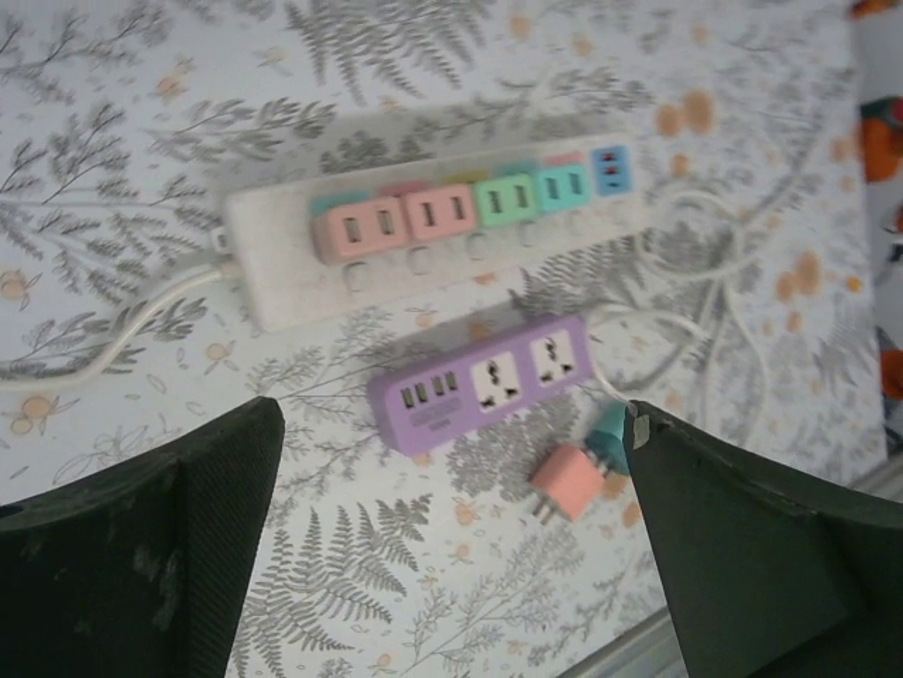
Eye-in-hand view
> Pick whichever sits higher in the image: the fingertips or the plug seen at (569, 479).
the fingertips
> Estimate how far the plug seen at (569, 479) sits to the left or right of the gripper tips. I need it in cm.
right 8.8 centimeters
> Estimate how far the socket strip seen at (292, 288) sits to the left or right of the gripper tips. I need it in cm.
left 8.8 centimeters
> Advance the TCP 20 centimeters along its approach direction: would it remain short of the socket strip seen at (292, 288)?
no
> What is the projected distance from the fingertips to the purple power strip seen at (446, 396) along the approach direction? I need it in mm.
119 millimeters
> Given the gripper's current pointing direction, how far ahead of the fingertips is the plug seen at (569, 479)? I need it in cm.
10.2 centimeters
